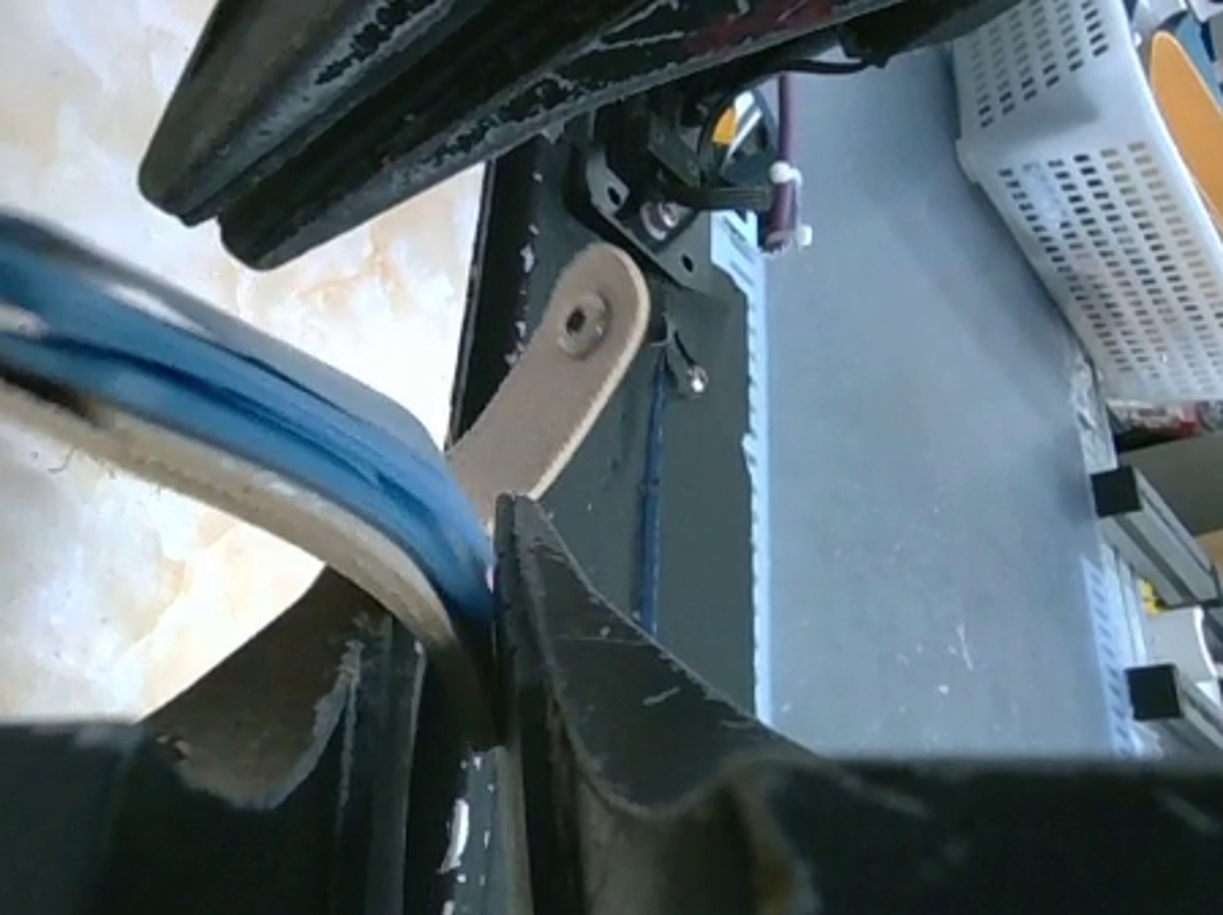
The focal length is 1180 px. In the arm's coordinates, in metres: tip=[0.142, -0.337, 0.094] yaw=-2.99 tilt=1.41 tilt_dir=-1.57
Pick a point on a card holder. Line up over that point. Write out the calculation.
Card holder: pixel (181, 401)
Going straight down, the gripper lands at: (109, 648)
Offset right in the image: about -0.055 m (measured in the arm's xy plane; from this camera angle, the point appears right of the landing spot)
Offset up in the image: about -0.011 m (measured in the arm's xy plane; from this camera angle, the point appears above the landing spot)
Image right, in the arm's axes = (cos(yaw), sin(yaw)) = (cos(-2.99), sin(-2.99)) = (-0.989, -0.151)
Image up, in the arm's axes = (-sin(yaw), cos(yaw)) = (0.151, -0.989)
Move = offset right * image right + offset up * image up = -0.055 * (-0.989, -0.151) + (-0.011) * (0.151, -0.989) = (0.053, 0.019) m
Goal = tip + move = (0.142, -0.337) + (0.053, 0.019) = (0.195, -0.318) m
Distance to move = sqrt(0.053^2 + 0.019^2) = 0.056 m
Lined up before the move (within 0.02 m)? 0.056 >= 0.02, so no
